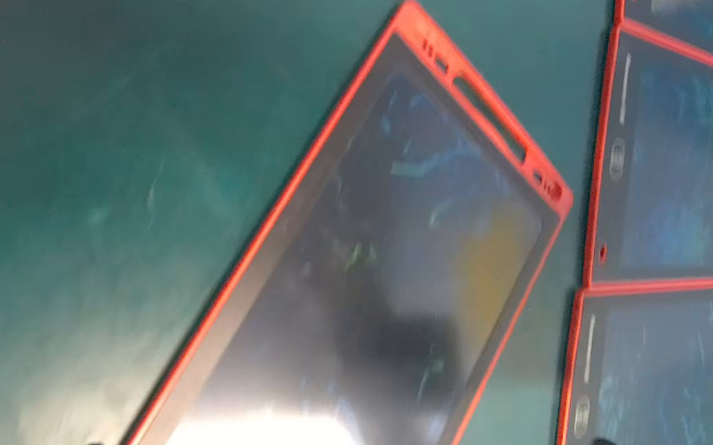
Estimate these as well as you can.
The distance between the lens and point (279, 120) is 0.175m.
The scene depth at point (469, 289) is 0.236m.
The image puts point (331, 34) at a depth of 0.180m.
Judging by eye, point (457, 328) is 0.236m from the camera.
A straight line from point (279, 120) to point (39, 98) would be 0.076m long.
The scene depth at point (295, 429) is 0.200m.
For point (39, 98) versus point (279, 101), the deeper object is point (279, 101).
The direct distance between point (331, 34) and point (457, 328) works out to 0.142m.
